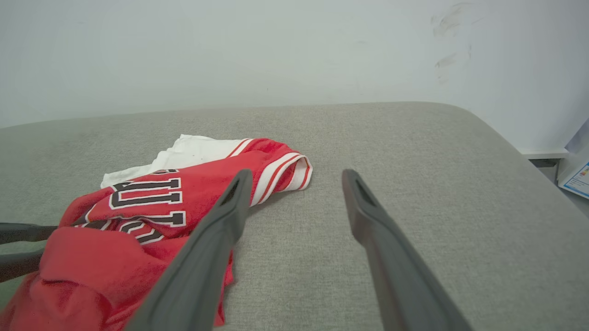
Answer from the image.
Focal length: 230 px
Seen from the camera, the garment at (138, 202) lies at a depth of 18.6 centimetres.
Taking depth into account, the surface at (158, 194) and the garment at (138, 202) are 1.6 centimetres apart.
When the surface at (399, 61) and the surface at (295, 248) are compared by camera distance, the farther is the surface at (399, 61).
